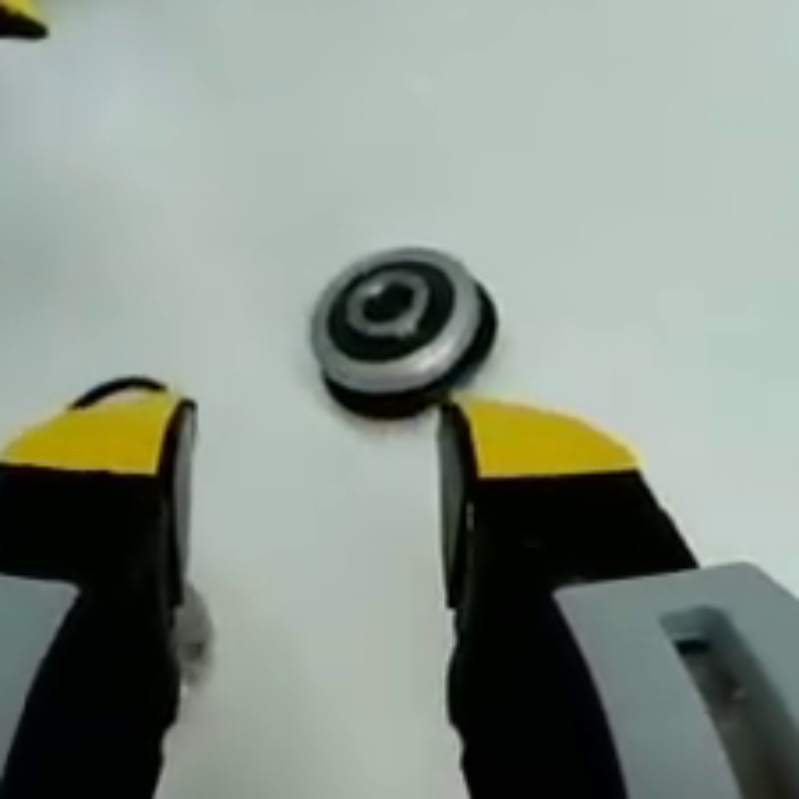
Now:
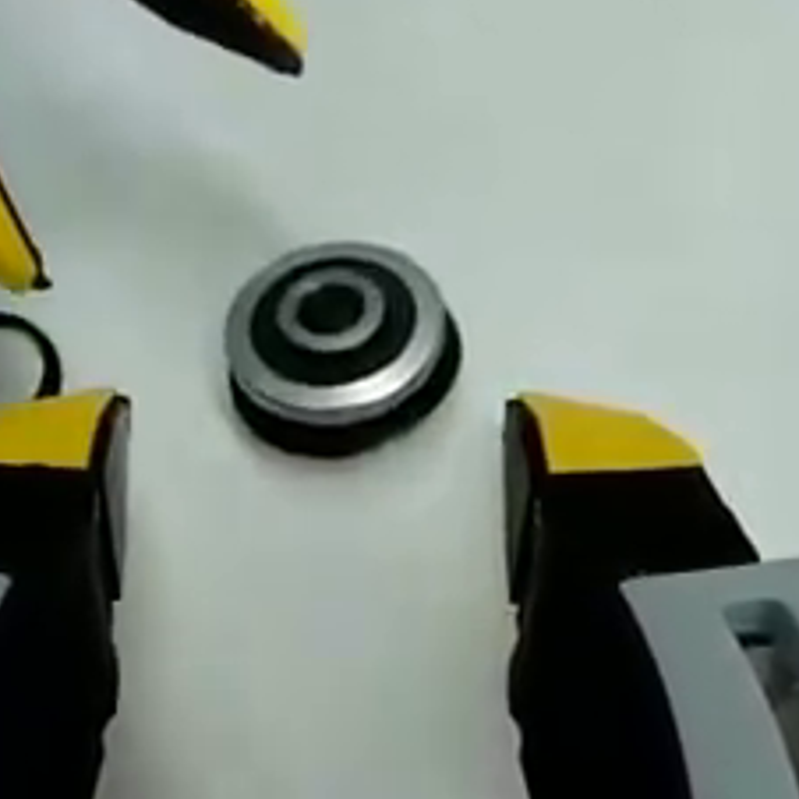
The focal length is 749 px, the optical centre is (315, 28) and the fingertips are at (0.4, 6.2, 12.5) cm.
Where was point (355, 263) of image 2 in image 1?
[403, 265]
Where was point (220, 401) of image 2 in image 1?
[314, 388]
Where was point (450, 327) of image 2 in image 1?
[483, 297]
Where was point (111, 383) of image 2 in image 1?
[182, 391]
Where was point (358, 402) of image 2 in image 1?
[420, 370]
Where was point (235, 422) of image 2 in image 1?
[327, 401]
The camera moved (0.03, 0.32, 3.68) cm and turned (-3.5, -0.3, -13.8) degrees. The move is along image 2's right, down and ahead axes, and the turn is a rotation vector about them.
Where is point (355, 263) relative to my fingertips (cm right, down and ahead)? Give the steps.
In image 1: (403, 265)
Lens distortion: too large to triangulate
Estimated depth ≈ 14.2 cm
Right of the camera ≈ 0.8 cm
Down from the camera ≈ 4.6 cm
From the fingertips = (right, down, depth) - fingertips = (0.8, 4.6, 14.2) - (0.4, 6.2, 12.5) = (0.4, -1.6, 1.7) cm
Between the fingers? no
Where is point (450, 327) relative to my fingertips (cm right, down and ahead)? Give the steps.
In image 1: (483, 297)
Lens distortion: significant, but it mostly cancels in the depth
Corrected for the turn = (483, 297) rotated by (3.5, 0.3, 13.8) degrees = (421, 279)
Parallax in y = 279 - 327 = -48 px
Pixels from centre = 279 - 28 = 251 px
Depth = (focal length * move down - pixels from centre * move ahead) / parallax = (749 * 0.32 - 251 * 3.68) / (-48) = (239.68 - 923.68) / (-48) = -684 / (-48) = 14.2 cm
Right of the camera ≈ 2.7 cm
Down from the camera ≈ 6.1 cm
From the fingertips = (right, down, depth) - fingertips = (2.7, 6.1, 14.2) - (0.4, 6.2, 12.5) = (2.3, -0.1, 1.7) cm
Between the fingers? no
